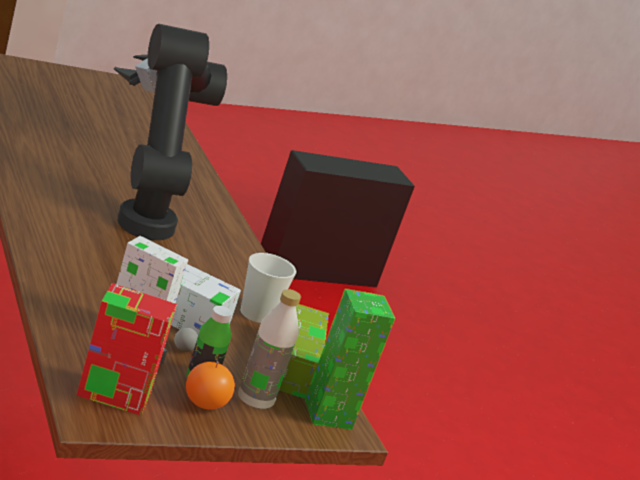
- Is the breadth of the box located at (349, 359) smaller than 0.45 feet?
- yes
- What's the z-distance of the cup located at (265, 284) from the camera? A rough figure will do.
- The z-distance from the camera to the cup located at (265, 284) is 7 feet.
